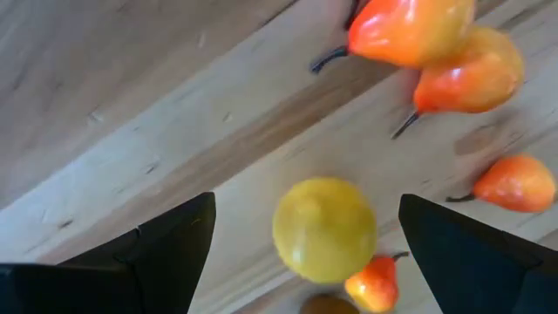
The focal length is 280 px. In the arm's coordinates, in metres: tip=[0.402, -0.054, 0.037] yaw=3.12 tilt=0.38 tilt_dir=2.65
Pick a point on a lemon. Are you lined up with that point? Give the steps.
Lemon: pixel (324, 219)
Spot straight below the gripper: (306, 208)
Gap right in the picture ≈ 0.003 m
Gap up in the picture ≈ 0.002 m
Picture right, in the arm's axes = (cos(yaw), sin(yaw)) = (cos(3.12), sin(3.12)) = (-1.000, 0.022)
Picture up, in the arm's axes = (-sin(yaw), cos(yaw)) = (-0.022, -1.000)
Move = gap right × picture right + gap up × picture up = 0.003 × (-1.000, 0.022) + 0.002 × (-0.022, -1.000) = (-0.003, -0.002) m
New position = tip + move = (0.402, -0.054) + (-0.003, -0.002) = (0.399, -0.056) m
Length of the move = √((-0.003)² + (-0.002)²) = 0.004 m
Lined up (within 0.02 m)? 0.004 < 0.02, so yes
